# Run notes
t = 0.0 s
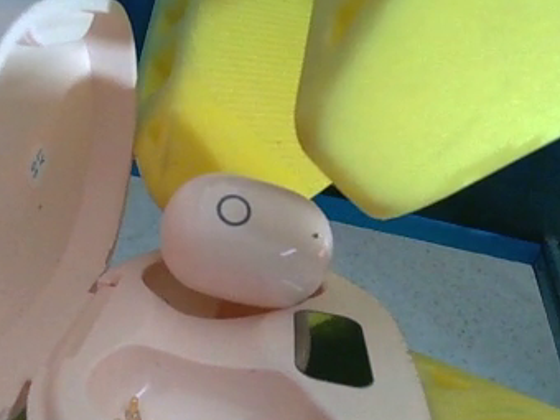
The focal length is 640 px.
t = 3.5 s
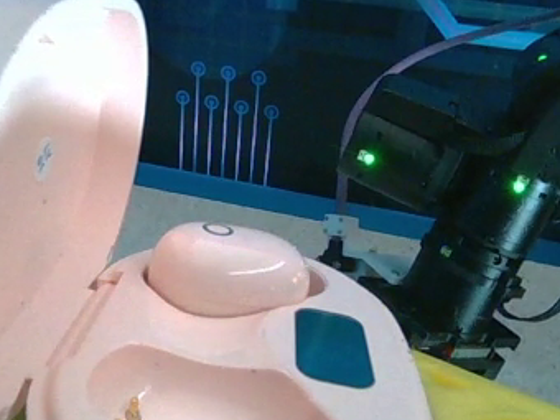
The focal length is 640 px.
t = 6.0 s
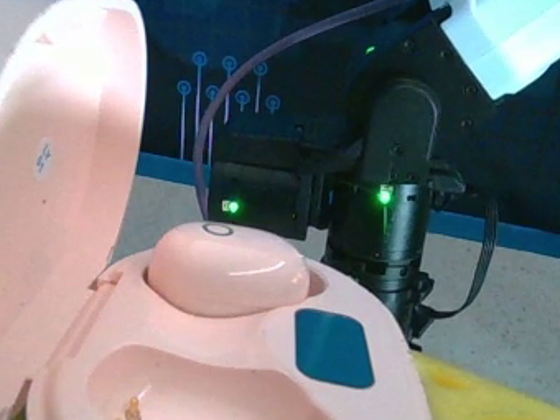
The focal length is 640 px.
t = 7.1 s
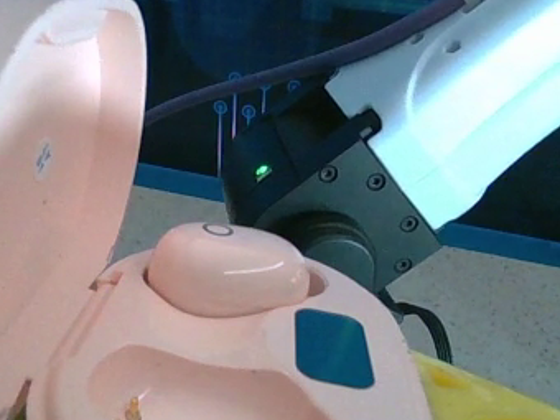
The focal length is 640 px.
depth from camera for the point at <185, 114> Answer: 79.6 cm
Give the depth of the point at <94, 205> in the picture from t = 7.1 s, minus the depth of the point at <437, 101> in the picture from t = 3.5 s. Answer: -29.6 cm
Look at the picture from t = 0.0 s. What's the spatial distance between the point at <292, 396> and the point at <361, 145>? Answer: 2.9 cm
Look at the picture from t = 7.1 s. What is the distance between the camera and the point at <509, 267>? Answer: 67.2 cm
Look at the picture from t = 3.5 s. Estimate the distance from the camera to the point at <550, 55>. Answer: 34.3 cm
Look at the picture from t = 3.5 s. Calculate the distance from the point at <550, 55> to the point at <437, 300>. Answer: 15.5 cm
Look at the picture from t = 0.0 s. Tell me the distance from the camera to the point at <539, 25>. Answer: 6.0 cm
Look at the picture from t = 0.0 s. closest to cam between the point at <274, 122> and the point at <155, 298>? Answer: the point at <155, 298>
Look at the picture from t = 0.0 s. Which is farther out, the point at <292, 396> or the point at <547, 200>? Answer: the point at <547, 200>
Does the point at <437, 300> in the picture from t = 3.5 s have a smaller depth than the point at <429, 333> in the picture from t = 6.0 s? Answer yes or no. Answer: yes
